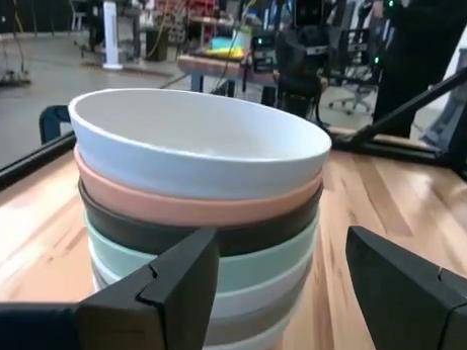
### Give the horizontal offset in the image from the fingertips to the top bowl at <244, 142>. Use centimeters. Digits only. Positive means left.
2.3

### I want to touch the white bowl at <238, 302>. How should I move, in my own frame? Use centimeters. Digits only. Count left and up and forward as positive.
[2.1, -5.7, 3.8]

### Report the distance the top bowl at <244, 142> lies ahead of the fingertips along the gripper's heading. Use centimeters. Digits only.
16.7

